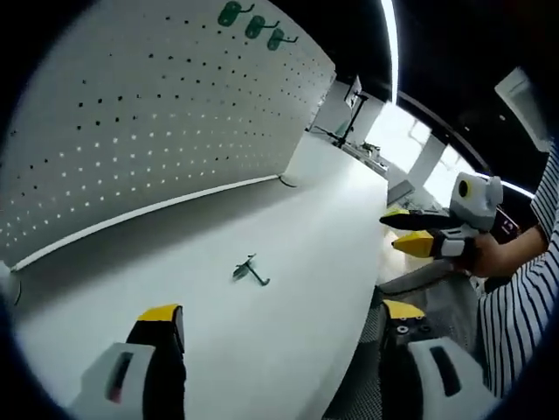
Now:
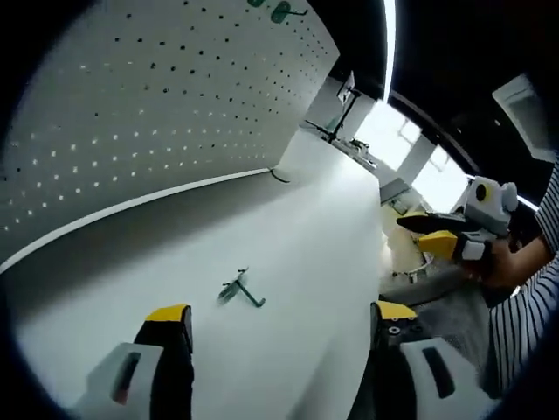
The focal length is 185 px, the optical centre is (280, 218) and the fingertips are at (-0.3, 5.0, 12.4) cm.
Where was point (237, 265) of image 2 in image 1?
[246, 252]
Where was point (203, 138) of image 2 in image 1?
[209, 152]
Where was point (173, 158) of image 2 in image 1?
[181, 171]
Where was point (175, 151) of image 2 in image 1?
[182, 165]
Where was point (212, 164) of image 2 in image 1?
[219, 174]
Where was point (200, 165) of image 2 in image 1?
[207, 176]
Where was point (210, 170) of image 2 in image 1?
[218, 179]
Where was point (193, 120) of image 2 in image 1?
[198, 136]
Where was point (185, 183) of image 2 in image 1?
[193, 192]
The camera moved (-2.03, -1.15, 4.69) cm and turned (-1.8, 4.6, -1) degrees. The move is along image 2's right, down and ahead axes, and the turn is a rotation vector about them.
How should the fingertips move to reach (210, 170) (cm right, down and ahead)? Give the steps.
Match in image 1: (218, 179)
Lens distortion: small
Corrected for the turn = (218, 179) rotated by (1.8, -4.6, 1) degrees = (201, 170)
Shift in x = 201 − 210 = -9 px, too small to triangulate
Estimated depth ≈ 29.2 cm
Right of the camera ≈ -11.9 cm
Down from the camera ≈ -8.1 cm
Offset = (right, down, depth) − fingertips = (-11.9, -8.1, 29.2) − (-0.3, 5.0, 12.4) = (-11.6, -13.1, 16.8) cm
Is that point where the fingertips would close? no
